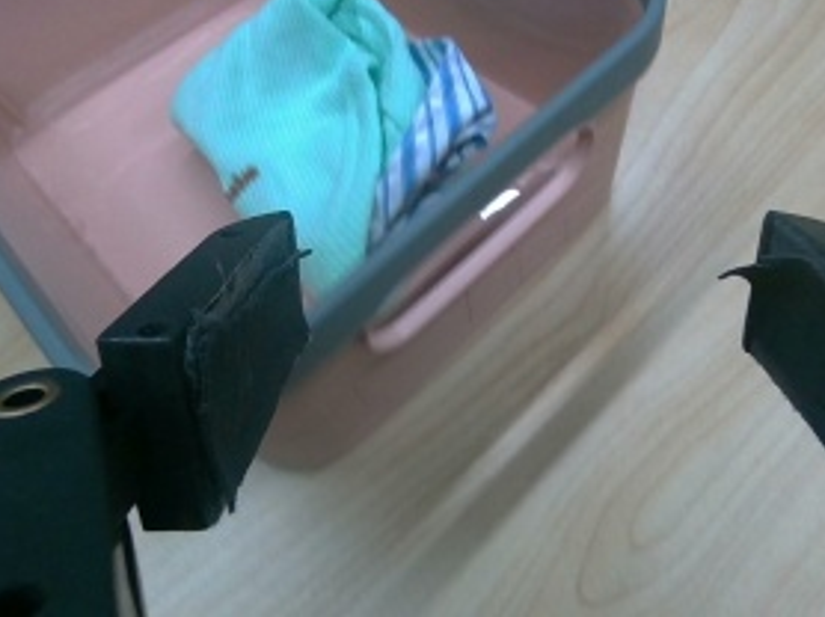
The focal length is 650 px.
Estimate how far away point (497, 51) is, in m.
0.274
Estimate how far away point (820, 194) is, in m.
0.248
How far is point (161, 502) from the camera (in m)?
0.075
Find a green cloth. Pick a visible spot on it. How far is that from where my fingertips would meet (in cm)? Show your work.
Where the fingertips would meet: at (538, 272), depth ≈ 11.2 cm
Green cloth: at (298, 114), depth ≈ 24.7 cm
Ahead = object depth - fingertip depth = 24.7 - 11.2 = 13.5 cm
Right of the fingertips ≈ -8.0 cm
Down from the fingertips ≈ -5.9 cm
Distance = √(ahead² + right² + down²) = √(13.5² + (-8.0)² + (-5.9)²) = 16.8 cm
